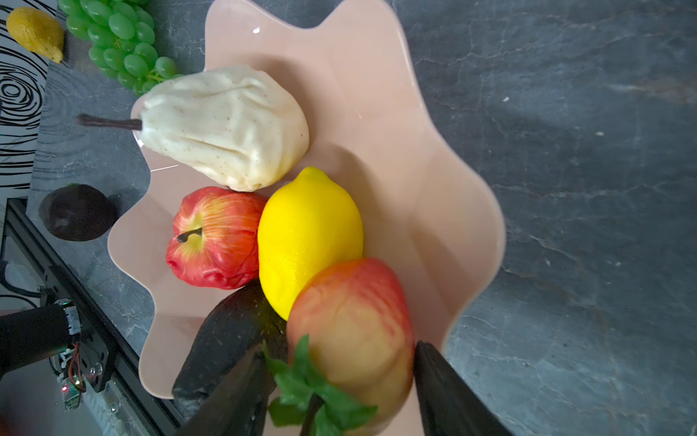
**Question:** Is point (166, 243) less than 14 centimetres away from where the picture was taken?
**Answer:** no

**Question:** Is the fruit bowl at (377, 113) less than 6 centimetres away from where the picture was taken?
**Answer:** no

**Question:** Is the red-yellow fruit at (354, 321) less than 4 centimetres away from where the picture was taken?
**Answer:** no

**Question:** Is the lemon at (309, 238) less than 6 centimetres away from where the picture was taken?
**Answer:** no

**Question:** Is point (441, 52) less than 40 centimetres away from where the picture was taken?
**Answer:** yes

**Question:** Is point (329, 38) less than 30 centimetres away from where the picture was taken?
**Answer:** yes

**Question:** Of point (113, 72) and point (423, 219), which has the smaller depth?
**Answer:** point (423, 219)

